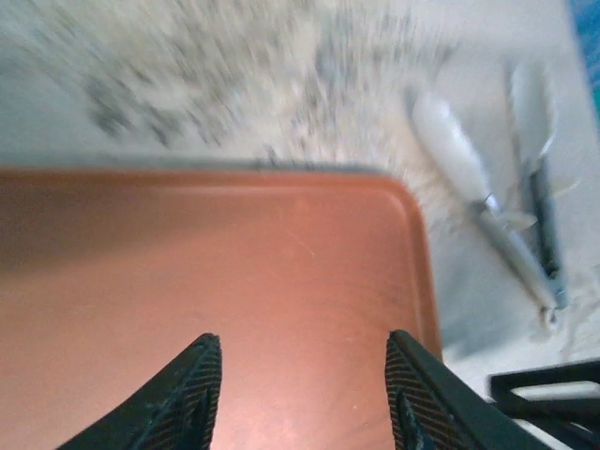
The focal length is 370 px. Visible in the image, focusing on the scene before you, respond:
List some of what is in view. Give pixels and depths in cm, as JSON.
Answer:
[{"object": "white utensil", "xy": [469, 178], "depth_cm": 28.1}, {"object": "tabletop", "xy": [234, 75], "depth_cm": 22.1}, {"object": "tray", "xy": [234, 272], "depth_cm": 20.4}]

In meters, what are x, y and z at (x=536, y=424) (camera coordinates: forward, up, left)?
(0.183, -0.100, -0.119)

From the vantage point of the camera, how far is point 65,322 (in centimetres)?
16.5

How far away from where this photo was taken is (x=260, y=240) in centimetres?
21.3

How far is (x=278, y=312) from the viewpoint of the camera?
0.21 m

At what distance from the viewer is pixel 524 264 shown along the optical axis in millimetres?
317

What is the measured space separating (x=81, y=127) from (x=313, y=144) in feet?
0.43

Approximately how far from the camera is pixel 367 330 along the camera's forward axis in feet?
0.79

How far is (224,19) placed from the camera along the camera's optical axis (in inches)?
8.79

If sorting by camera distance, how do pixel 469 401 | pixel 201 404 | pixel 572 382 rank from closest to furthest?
pixel 469 401 < pixel 201 404 < pixel 572 382

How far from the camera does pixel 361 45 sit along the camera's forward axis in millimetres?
273

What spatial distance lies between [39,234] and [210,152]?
9.2 centimetres

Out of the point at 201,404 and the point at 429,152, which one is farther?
the point at 429,152

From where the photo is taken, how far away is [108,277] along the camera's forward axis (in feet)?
0.57

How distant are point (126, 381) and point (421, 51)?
1.029 feet

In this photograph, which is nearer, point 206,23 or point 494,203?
point 206,23

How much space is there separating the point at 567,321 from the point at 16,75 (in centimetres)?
46.1

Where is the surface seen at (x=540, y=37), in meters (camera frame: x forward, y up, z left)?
(0.394, 0.204, -0.260)
